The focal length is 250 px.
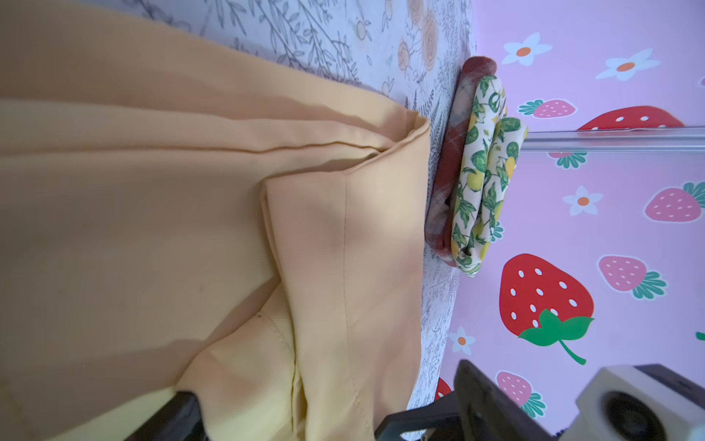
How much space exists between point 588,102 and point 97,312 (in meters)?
0.692

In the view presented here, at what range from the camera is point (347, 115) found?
0.130m

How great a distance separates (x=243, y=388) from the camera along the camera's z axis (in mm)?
89

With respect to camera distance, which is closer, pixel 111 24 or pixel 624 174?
pixel 111 24

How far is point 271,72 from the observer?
0.306ft

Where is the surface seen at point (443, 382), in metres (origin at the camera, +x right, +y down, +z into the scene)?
(0.262, 0.364, 0.640)

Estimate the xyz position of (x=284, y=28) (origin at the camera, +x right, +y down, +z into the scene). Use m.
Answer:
(-0.023, -0.075, 0.097)

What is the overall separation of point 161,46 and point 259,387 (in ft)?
0.352

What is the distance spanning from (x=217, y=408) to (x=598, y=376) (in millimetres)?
173

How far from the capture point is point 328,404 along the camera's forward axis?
0.123m

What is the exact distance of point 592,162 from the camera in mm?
541

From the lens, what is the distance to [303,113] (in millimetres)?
106

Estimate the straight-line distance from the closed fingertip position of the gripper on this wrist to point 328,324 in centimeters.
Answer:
2.7

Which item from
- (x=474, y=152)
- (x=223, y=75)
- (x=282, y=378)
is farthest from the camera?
(x=474, y=152)

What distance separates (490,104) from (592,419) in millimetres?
256

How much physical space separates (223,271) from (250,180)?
32mm

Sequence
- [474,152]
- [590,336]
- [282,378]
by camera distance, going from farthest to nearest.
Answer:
1. [590,336]
2. [474,152]
3. [282,378]

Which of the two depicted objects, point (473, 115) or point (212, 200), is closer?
point (212, 200)

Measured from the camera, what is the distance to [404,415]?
0.148m

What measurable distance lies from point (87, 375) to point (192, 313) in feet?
0.089

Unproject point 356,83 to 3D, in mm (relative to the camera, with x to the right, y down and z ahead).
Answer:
(8, -79, 140)

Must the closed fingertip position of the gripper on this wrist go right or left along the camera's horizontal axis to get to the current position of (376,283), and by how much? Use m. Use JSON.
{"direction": "right", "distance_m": 0.022}

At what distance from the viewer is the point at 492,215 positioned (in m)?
0.253

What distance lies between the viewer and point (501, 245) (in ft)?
2.005

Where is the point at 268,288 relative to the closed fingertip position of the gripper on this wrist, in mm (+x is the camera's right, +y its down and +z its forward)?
(-30, -29, 8)

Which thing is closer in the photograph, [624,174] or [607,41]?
[607,41]

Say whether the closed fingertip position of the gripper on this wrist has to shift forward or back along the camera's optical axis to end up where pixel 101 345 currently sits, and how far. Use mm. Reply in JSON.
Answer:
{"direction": "back", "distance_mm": 26}
